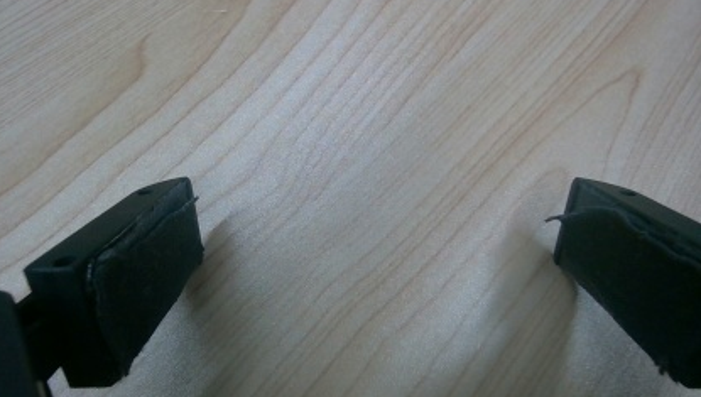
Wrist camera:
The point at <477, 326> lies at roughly 9 centimetres from the camera.
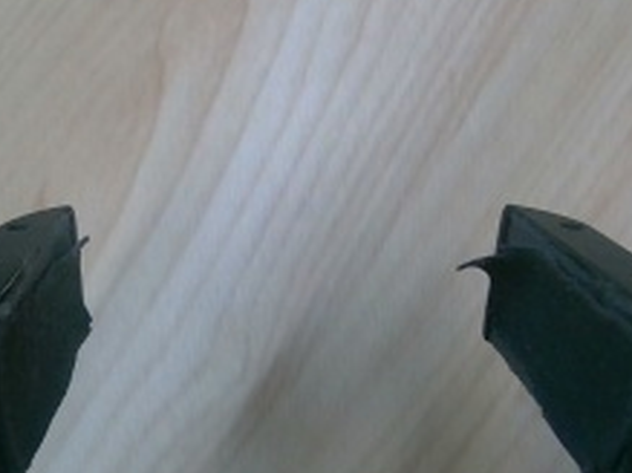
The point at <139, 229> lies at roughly 15 centimetres from the camera.
